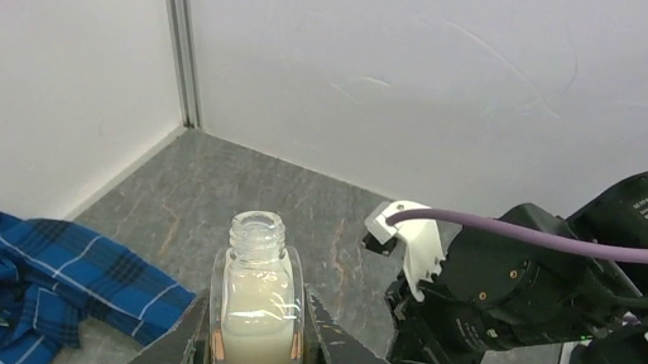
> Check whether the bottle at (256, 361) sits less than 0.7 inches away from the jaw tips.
no
